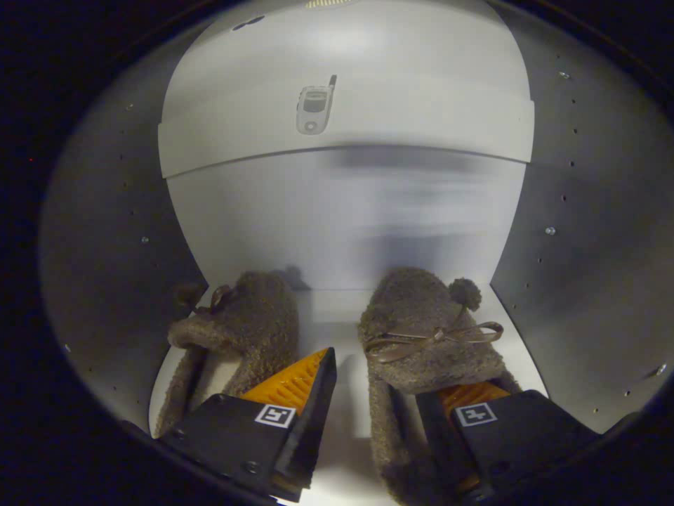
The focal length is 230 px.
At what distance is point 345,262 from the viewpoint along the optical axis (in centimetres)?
23.2

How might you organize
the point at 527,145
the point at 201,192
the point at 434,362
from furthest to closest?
1. the point at 201,192
2. the point at 527,145
3. the point at 434,362

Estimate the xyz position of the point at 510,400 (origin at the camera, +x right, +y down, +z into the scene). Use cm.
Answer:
(6.1, 6.4, 4.9)

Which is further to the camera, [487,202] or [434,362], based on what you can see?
[487,202]

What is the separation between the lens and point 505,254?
0.191 m

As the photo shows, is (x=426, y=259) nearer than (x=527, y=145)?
No

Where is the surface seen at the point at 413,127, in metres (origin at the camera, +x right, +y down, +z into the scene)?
(0.053, -0.112, 0.146)

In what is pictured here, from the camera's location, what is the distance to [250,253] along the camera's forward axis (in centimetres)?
23.9

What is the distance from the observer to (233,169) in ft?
0.599

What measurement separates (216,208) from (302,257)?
0.109 m

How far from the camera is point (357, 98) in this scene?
0.137 m

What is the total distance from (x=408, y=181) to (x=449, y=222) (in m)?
0.059

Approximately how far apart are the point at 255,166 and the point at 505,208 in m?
0.232

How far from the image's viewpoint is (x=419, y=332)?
106 mm

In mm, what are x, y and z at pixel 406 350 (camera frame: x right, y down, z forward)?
(32, 55, 99)

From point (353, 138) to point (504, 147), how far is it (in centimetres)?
12.8

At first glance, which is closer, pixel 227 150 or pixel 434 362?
pixel 434 362

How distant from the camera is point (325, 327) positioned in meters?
0.208

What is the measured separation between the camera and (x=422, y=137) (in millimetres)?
149

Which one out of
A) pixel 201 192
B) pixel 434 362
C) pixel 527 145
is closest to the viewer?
pixel 434 362

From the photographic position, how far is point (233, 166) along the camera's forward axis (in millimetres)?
181

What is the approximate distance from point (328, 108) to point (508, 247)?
0.222 m

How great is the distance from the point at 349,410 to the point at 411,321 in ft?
0.323
